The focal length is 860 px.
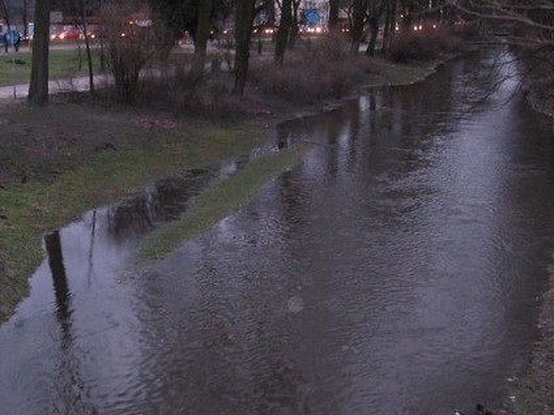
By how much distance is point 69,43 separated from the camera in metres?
58.7

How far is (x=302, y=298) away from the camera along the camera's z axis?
37.2ft

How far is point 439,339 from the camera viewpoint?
9827 millimetres

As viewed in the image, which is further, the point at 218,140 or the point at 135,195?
the point at 218,140

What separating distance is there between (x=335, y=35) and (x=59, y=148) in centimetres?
2423

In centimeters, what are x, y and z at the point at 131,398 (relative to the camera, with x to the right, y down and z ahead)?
(-145, 190, 841)

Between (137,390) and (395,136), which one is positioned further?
(395,136)

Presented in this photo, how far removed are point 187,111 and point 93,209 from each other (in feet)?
34.3

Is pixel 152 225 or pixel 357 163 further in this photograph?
pixel 357 163

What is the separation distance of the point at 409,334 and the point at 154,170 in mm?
11053

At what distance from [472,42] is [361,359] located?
3.95 metres

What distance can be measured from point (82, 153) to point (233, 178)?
3.47 m

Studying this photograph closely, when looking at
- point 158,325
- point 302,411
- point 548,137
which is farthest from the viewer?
point 548,137

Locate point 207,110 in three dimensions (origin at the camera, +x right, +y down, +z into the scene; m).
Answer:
(-2.17, -3.01, 26.54)

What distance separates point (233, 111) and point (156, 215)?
12313 mm

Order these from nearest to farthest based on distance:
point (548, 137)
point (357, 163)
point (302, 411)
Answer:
point (302, 411) < point (357, 163) < point (548, 137)

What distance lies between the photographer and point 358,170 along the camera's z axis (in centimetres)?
2080

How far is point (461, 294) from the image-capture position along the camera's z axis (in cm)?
1144

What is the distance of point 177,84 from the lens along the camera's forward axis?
26380mm

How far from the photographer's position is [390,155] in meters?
23.0

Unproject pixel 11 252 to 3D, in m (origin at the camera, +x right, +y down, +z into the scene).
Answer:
(-3.99, 0.67, 12.70)

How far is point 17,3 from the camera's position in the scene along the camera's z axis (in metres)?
77.1

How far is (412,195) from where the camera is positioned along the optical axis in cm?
1782
